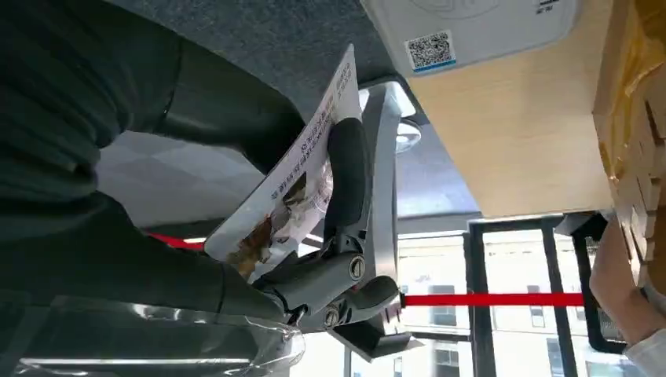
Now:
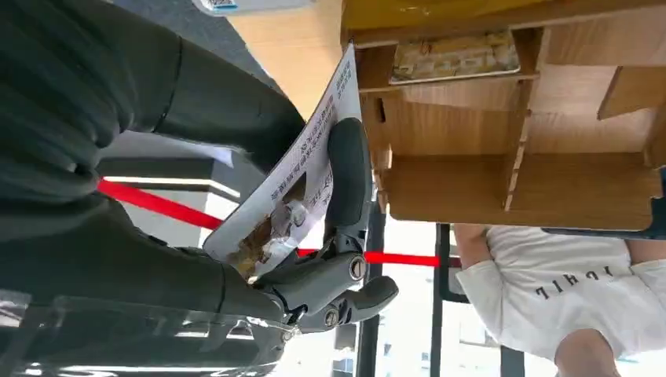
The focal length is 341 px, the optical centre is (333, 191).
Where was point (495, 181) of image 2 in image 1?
out of view
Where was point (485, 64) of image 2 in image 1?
out of view
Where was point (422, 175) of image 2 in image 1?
out of view
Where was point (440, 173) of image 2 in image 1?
out of view
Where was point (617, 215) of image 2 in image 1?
out of view
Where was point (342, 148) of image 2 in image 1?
moved
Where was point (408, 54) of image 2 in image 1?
out of view
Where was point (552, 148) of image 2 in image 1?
out of view
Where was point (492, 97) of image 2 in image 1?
out of view
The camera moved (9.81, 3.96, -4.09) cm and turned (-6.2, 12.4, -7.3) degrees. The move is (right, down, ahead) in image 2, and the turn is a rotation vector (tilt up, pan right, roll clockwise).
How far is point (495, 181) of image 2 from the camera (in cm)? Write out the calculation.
Same point in image 1: out of view, so can't triangulate
Estimated depth ~ 28.2 cm
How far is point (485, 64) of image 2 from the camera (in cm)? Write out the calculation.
Same point in image 1: out of view, so can't triangulate
Estimated depth ~ 14.6 cm
